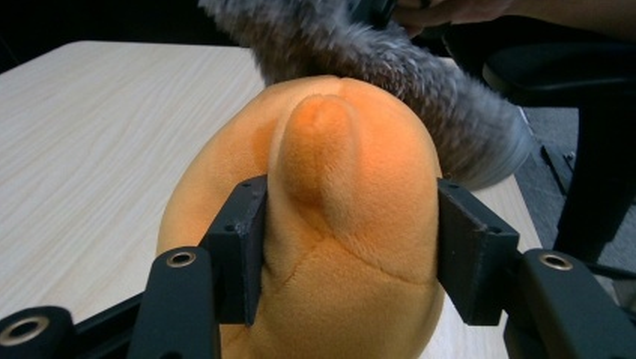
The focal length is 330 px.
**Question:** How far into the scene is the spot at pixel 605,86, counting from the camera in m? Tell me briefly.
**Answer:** 0.271m, roughly.

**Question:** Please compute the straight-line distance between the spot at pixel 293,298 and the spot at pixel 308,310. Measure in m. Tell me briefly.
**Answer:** Roughly 0.004m.

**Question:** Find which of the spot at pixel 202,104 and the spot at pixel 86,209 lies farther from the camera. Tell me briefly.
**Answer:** The spot at pixel 202,104 is the farther one.

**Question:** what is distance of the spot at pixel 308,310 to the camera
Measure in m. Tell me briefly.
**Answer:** It's roughly 0.074m from the lens.

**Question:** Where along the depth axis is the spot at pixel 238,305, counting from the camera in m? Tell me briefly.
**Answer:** About 0.070m from the camera.

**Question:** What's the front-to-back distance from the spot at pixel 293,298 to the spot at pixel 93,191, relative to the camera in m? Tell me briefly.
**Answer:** The spot at pixel 93,191 is 0.177m farther back.

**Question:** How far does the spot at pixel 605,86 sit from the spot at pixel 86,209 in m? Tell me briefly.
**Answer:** I get 0.423m.

